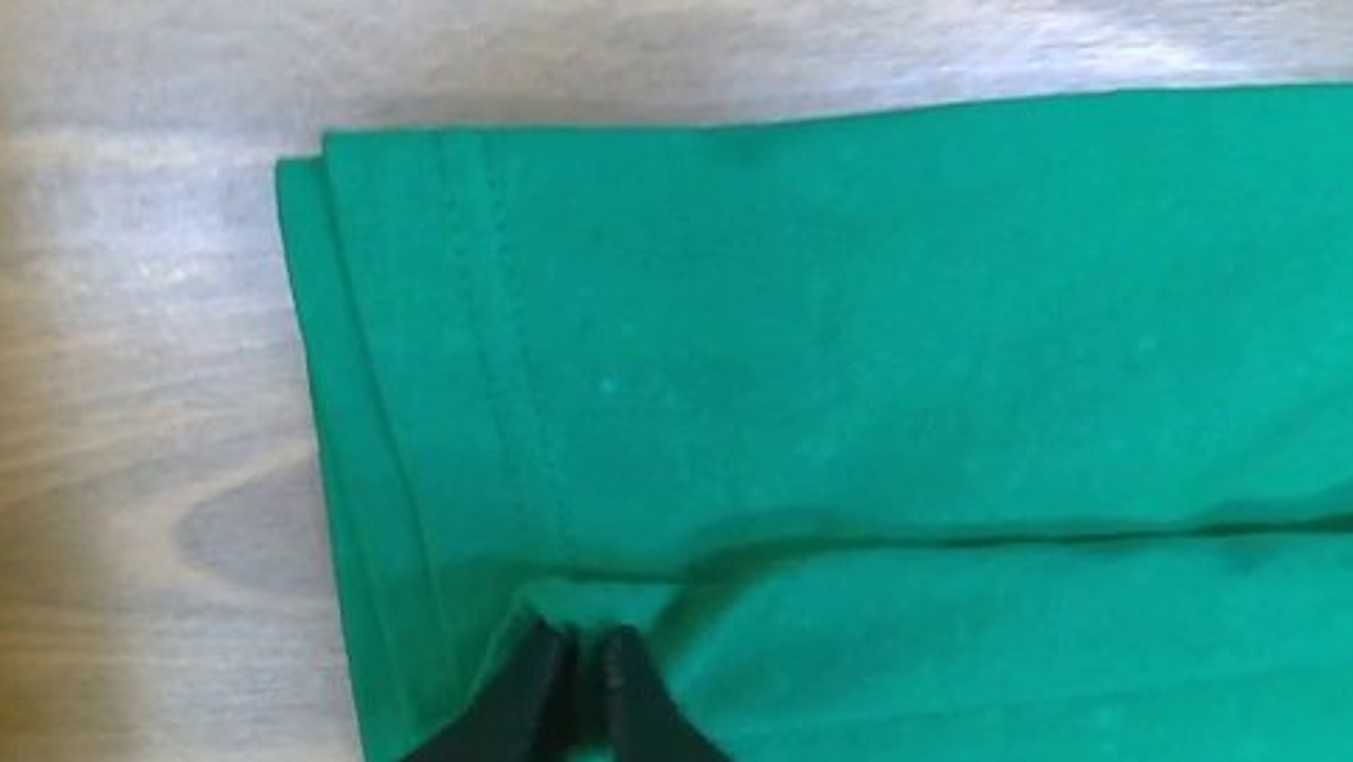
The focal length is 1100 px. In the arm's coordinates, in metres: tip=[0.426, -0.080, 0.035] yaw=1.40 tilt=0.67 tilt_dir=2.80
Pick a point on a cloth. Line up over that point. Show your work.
Cloth: at (1036, 462)
Spot straight below the gripper: (575, 593)
Offset right in the image: about 0.072 m
Offset up in the image: about 0.018 m
Image right, in the arm's axes = (cos(yaw), sin(yaw)) = (cos(1.40), sin(1.40)) = (0.170, 0.985)
Image up, in the arm's axes = (-sin(yaw), cos(yaw)) = (-0.985, 0.170)
Move = offset right * image right + offset up * image up = 0.072 * (0.170, 0.985) + 0.018 * (-0.985, 0.170) = (-0.005, 0.074) m
Target = tip + move = (0.426, -0.080) + (-0.005, 0.074) = (0.421, -0.006) m
Distance to move = sqrt((-0.005)^2 + 0.074^2) = 0.074 m
Lined up before the move (within 0.02 m)? 0.074 >= 0.02, so no
